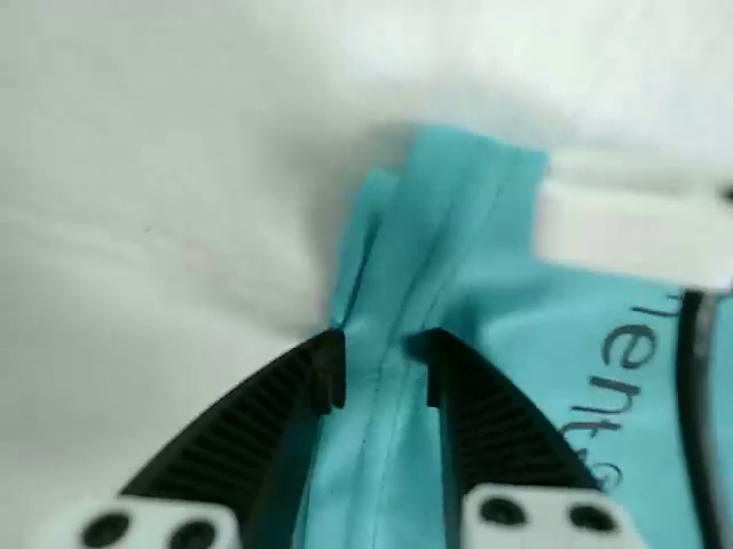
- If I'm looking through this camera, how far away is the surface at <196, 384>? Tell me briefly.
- Looks like 5.2 in.
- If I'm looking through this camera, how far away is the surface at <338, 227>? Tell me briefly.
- Looks like 4.5 in.
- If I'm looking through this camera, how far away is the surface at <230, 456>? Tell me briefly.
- Looks like 3.5 in.
